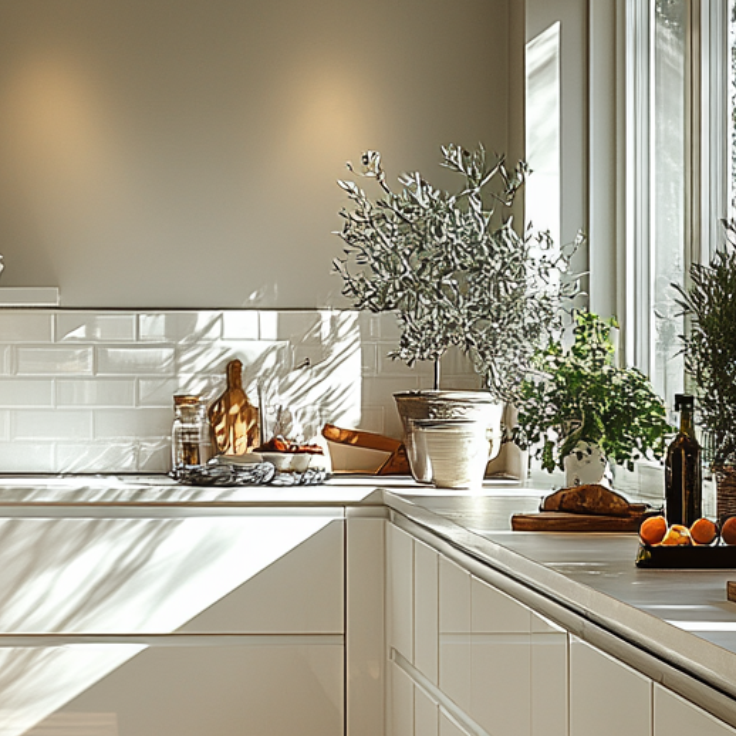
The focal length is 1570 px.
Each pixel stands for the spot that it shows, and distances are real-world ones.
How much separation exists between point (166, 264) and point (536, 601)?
265 centimetres

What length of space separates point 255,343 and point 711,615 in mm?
3221

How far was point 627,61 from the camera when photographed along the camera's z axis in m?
4.95

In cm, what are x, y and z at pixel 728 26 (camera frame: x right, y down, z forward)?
(91, -87, 413)

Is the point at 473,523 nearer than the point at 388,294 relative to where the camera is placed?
Yes

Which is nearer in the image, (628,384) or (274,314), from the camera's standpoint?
(628,384)

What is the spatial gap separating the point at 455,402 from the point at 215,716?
1.14 m

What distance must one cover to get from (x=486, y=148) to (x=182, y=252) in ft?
3.55

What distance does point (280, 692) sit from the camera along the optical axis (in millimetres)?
4482

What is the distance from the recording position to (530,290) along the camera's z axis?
484cm

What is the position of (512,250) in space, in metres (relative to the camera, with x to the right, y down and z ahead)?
(0.42, -0.34, 4.64)

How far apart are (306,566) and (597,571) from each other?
193 centimetres

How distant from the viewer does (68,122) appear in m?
5.20

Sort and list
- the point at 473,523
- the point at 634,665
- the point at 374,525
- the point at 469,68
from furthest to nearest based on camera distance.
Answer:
1. the point at 469,68
2. the point at 374,525
3. the point at 473,523
4. the point at 634,665

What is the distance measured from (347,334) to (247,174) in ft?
2.07

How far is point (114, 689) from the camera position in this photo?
4.43m

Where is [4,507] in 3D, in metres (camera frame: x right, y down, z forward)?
(-1.04, 0.40, 4.44)

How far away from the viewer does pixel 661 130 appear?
4672 mm

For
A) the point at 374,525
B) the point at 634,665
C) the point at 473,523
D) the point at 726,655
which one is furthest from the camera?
the point at 374,525

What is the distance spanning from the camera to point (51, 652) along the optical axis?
441cm

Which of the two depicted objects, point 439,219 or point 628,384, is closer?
point 628,384

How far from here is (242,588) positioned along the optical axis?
4482 mm

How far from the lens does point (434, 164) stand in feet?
17.6
